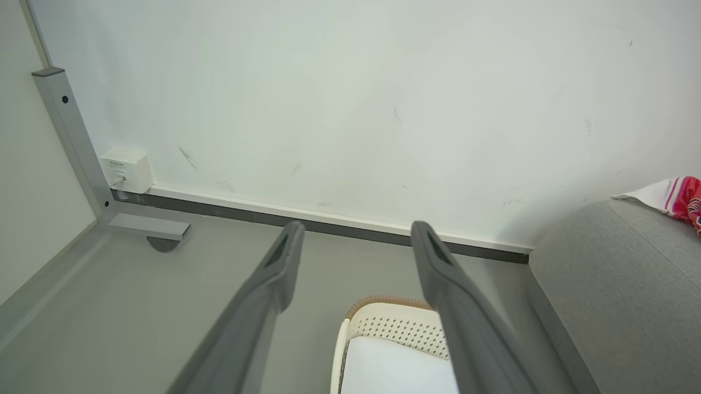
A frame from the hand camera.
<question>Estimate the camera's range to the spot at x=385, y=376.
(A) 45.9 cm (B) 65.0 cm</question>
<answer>(A)</answer>
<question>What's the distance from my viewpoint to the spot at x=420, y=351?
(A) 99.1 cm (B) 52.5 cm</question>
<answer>(B)</answer>
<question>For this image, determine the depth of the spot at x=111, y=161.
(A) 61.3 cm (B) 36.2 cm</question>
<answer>(A)</answer>
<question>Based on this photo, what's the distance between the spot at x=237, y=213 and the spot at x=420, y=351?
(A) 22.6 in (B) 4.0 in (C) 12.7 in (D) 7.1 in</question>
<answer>(A)</answer>
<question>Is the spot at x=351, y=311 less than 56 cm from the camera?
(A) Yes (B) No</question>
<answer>(A)</answer>
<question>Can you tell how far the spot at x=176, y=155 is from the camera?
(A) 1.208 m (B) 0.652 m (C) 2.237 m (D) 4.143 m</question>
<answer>(B)</answer>
